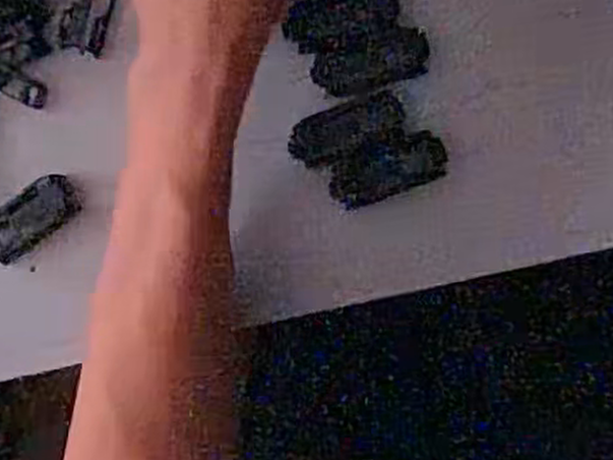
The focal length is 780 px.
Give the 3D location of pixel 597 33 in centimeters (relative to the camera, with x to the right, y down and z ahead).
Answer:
(12.8, -8.7, 34.2)

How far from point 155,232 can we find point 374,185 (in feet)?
0.345

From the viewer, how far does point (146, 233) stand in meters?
0.290

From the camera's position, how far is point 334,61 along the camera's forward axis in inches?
13.46

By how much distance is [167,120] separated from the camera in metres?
0.287

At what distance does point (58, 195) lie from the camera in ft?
1.149

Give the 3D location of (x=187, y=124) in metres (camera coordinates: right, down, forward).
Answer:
(-0.044, -0.039, 0.284)

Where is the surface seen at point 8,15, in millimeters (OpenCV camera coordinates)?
(-138, -100, 351)

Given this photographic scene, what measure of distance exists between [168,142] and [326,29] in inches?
3.83

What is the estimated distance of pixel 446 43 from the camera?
34.2 centimetres

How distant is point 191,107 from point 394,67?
0.105 meters

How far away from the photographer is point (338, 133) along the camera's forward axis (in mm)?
344

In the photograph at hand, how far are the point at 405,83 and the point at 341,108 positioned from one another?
3.0 centimetres

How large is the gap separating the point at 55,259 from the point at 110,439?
0.370 feet

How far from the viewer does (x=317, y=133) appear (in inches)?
13.53

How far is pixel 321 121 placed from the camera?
13.53 inches

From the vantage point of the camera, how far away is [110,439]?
282 mm
